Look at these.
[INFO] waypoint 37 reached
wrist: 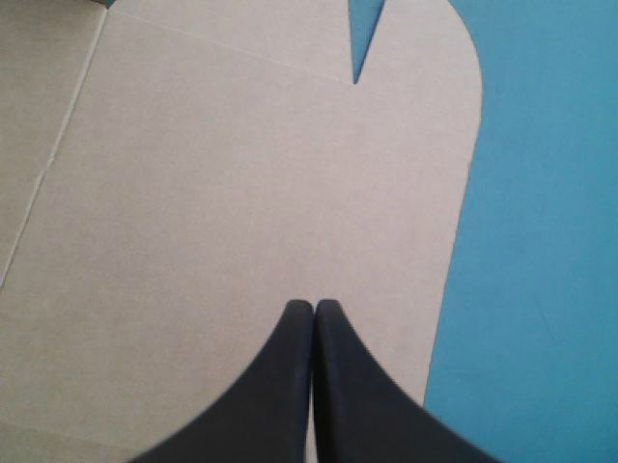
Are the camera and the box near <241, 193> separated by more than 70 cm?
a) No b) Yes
a)
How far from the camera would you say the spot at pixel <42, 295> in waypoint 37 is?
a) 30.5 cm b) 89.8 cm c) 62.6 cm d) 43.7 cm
a)
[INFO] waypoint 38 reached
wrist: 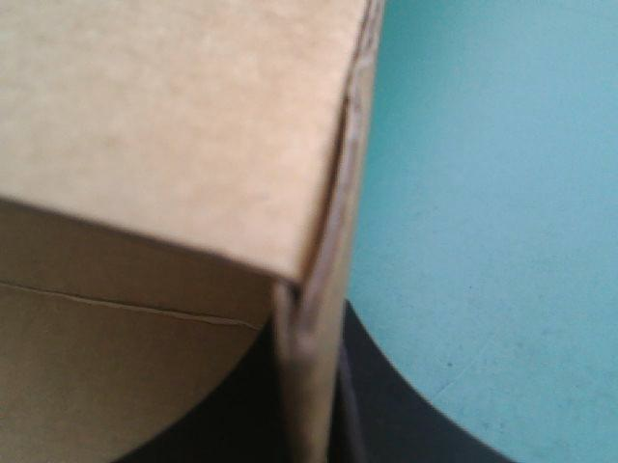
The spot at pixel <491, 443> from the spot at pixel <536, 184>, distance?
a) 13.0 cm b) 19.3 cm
a)
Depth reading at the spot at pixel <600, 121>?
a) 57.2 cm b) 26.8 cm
b)
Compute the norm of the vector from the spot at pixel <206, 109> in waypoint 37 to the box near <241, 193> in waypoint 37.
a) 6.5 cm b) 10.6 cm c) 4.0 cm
a)
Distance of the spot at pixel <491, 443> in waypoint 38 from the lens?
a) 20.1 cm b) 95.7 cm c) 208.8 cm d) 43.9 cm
a)
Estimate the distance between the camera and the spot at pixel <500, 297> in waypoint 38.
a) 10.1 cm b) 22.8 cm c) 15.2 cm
b)
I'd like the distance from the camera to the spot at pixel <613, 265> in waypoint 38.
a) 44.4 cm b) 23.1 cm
b)
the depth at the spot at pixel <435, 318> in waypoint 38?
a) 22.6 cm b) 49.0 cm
a)
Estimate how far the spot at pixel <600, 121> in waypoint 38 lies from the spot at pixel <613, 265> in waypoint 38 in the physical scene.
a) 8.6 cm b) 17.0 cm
a)
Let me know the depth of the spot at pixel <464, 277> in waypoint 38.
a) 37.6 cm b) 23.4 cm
b)
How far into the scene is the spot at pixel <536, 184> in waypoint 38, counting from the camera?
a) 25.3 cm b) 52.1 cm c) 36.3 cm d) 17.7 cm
a)
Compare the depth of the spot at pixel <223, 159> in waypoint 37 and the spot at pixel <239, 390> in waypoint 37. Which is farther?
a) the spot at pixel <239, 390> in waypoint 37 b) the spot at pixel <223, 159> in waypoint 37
b)
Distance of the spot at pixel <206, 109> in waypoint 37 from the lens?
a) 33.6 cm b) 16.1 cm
a)
